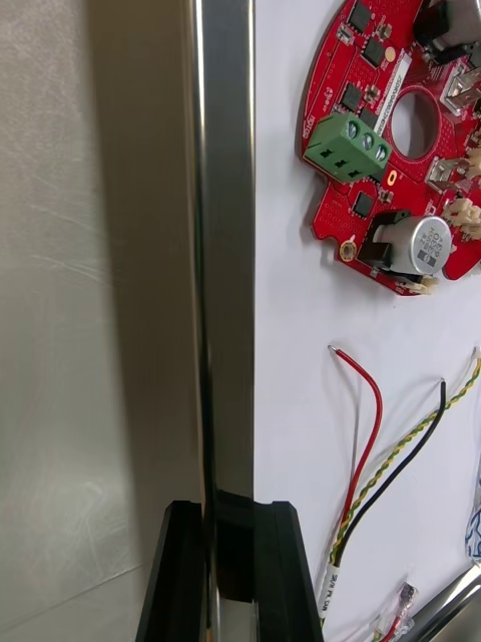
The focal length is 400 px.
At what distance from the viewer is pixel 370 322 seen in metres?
0.146

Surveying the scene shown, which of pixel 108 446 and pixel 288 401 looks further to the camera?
pixel 288 401

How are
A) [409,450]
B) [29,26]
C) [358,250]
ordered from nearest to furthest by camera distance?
[29,26] → [358,250] → [409,450]

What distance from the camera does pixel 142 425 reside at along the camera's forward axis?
0.107 metres

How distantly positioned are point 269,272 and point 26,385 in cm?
6.9

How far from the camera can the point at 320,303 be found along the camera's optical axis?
13.0cm

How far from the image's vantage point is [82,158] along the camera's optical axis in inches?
3.26

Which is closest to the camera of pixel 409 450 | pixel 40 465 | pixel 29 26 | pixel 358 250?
pixel 29 26

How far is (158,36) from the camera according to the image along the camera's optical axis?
0.084 metres

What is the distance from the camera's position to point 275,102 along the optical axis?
103 mm

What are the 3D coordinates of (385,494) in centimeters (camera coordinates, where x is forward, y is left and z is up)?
(18.5, -7.2, -8.1)

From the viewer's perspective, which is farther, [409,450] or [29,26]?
[409,450]

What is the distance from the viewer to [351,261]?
0.123 m

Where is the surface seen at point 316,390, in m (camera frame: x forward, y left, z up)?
(0.140, -0.030, -0.025)

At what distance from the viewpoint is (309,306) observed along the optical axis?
12.8 centimetres

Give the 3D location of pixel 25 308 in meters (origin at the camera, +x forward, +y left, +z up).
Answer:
(0.084, 0.044, 0.003)

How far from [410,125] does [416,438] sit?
0.441 feet

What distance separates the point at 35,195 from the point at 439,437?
206mm

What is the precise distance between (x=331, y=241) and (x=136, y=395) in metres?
0.075

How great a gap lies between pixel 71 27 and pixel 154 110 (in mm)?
21

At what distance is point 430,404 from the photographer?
18.5cm

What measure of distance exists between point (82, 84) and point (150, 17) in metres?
0.021

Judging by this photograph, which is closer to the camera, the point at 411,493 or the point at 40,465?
the point at 40,465
